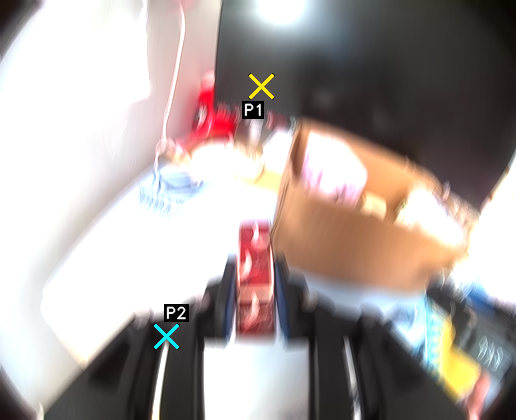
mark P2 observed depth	6.2 cm
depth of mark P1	23.3 cm
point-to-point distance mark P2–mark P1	28.2 cm
